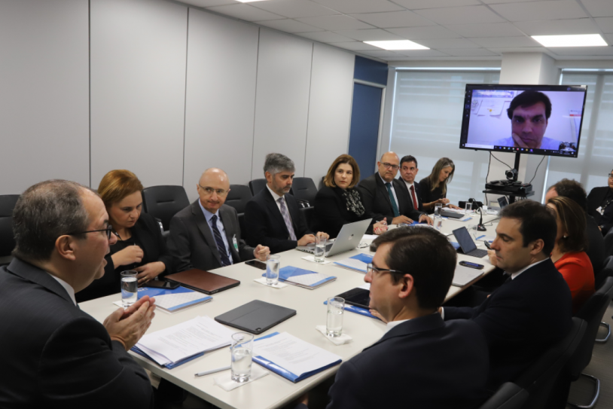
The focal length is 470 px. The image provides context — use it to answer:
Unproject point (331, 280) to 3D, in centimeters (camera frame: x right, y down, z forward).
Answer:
(15, 45, 274)

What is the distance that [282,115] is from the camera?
6.27 meters

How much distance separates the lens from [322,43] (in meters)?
6.66

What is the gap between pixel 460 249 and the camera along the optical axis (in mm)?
3738

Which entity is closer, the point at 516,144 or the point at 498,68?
the point at 516,144

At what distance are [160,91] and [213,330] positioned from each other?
3.52 metres

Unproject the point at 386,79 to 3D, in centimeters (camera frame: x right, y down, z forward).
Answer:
(141, -218, 820)

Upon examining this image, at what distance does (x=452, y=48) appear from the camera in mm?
6281

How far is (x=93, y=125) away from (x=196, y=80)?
49.4 inches

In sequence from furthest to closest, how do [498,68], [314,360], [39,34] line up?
[498,68], [39,34], [314,360]

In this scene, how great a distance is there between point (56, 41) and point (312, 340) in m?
3.53

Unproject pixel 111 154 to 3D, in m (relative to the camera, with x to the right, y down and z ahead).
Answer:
(-1.83, -0.47, 4.53)

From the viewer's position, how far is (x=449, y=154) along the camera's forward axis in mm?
7747

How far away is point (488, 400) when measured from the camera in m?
1.23

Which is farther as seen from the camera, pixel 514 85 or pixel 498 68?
pixel 498 68

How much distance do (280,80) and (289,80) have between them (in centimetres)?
17

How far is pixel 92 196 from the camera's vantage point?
1.50 m

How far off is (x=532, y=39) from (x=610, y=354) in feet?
11.6

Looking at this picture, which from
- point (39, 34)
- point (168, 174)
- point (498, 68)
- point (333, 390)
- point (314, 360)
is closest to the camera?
point (333, 390)

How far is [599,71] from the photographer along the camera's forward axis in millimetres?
6348

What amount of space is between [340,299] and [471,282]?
3.99ft

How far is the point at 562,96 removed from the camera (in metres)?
5.55
